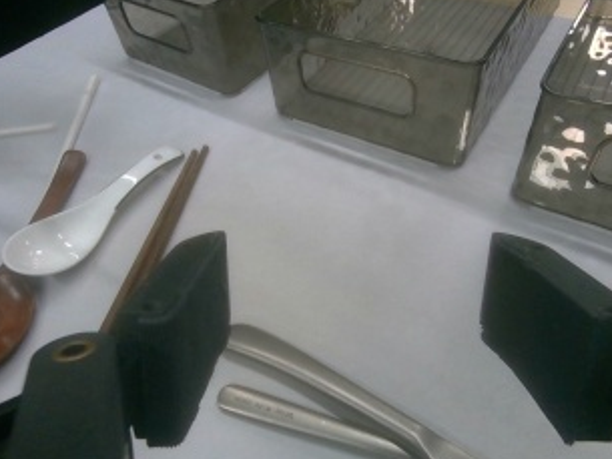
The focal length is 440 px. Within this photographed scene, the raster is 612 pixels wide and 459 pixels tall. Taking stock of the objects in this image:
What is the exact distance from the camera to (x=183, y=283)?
0.250 feet

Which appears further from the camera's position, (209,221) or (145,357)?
(209,221)

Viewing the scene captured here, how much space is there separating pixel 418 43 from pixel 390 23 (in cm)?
4.3

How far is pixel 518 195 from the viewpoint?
0.259 meters

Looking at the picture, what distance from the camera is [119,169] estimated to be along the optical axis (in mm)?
326

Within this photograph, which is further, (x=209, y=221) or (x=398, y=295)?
(x=209, y=221)

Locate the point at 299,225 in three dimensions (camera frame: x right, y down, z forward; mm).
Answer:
(-4, -3, 271)

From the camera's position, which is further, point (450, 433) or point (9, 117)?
point (9, 117)

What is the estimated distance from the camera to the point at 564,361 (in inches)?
2.88

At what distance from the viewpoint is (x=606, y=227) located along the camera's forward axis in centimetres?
23.7

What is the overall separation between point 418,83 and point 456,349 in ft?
0.487

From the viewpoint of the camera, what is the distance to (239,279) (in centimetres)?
25.2

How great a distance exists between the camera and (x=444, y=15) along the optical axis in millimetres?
412

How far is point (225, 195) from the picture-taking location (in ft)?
0.970

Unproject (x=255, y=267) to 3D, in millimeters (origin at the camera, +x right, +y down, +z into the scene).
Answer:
(-29, 22, 255)

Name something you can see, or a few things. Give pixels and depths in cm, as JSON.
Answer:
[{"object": "white soup spoon", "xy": [63, 235], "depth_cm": 27.3}]

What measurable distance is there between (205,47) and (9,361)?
25.0cm

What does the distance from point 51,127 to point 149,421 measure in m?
0.374
